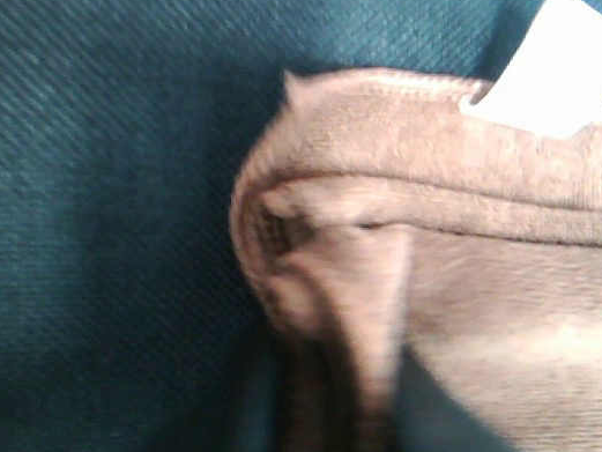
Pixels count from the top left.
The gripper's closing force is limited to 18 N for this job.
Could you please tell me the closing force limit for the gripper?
18 N.
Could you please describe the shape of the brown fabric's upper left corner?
It is rounded, with a small pointed bit sticking up at the top.
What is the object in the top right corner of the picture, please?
It looks like a white tag attached to the edge of the fabric.
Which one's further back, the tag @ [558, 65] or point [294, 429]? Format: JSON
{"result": "tag @ [558, 65]"}
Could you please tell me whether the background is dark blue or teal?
Yes, it is.
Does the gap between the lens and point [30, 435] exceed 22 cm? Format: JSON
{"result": false}
